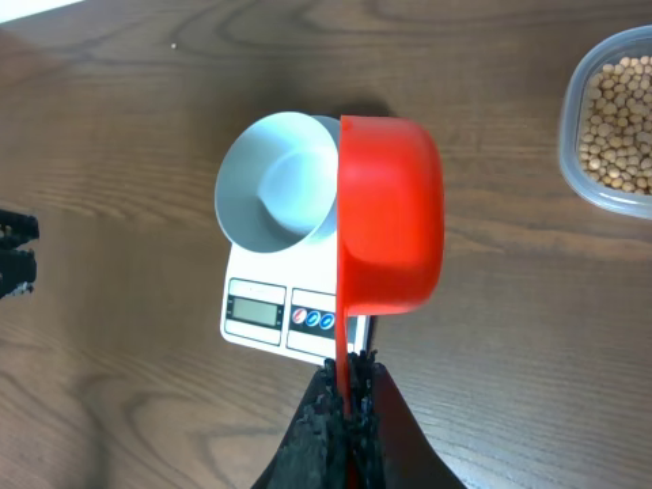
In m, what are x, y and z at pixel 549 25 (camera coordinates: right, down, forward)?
(0.186, -0.183, 0.358)

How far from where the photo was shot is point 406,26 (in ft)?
1.384

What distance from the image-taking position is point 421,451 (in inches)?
2.50

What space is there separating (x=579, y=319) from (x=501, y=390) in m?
0.076

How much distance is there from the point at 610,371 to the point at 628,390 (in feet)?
0.049

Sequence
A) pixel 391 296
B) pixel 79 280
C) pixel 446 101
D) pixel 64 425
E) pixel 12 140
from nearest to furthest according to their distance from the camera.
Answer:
pixel 391 296 < pixel 446 101 < pixel 64 425 < pixel 79 280 < pixel 12 140

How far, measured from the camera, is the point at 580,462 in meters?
0.293

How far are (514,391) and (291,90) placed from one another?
0.360 metres

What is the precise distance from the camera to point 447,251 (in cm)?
36.3

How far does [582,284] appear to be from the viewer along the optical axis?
0.313 meters

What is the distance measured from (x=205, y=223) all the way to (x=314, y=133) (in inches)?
7.62

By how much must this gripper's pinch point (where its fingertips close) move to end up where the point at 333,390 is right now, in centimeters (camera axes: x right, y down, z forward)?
(-0.1, -0.6, -0.8)

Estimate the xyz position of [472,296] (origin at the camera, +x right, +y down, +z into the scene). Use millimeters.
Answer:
(116, 41, 347)

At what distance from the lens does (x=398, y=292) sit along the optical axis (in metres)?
0.101

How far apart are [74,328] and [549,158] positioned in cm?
57.3

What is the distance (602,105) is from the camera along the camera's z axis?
27.2 cm

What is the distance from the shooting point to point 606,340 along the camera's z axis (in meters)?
0.300

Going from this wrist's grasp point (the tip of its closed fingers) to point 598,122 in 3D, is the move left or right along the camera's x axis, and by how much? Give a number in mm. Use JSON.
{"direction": "right", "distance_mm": 170}

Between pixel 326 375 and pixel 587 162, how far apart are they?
25.4 centimetres

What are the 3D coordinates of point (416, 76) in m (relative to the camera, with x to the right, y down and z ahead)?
(0.084, -0.156, 0.407)

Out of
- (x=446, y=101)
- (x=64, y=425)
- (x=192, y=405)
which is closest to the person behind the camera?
(x=446, y=101)

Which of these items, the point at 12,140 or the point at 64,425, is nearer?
the point at 64,425

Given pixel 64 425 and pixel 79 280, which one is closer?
pixel 64 425

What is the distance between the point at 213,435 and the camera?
437mm

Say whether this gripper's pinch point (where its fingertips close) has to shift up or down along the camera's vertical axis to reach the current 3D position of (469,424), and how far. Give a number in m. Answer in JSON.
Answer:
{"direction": "down", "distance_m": 0.102}

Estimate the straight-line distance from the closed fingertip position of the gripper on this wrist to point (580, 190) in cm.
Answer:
23.8
